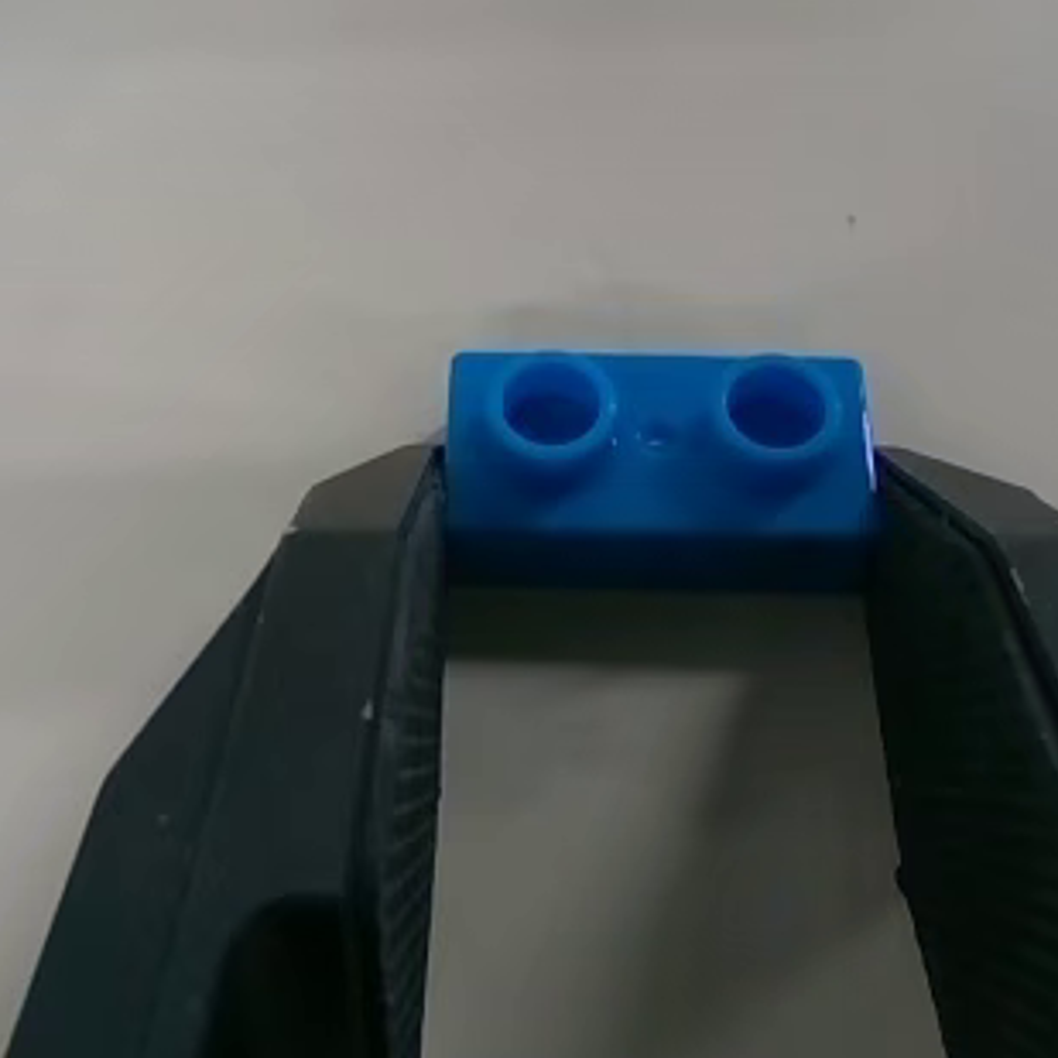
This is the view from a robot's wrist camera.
what length is the small blue block
Report lengths in cm. ~3.2 centimeters
Let's figure out how wide the small blue block is. Report lengths in cm. ~1.7 centimeters
Depth estimate for the small blue block, please. Report lengths in cm. ~9.8 centimeters
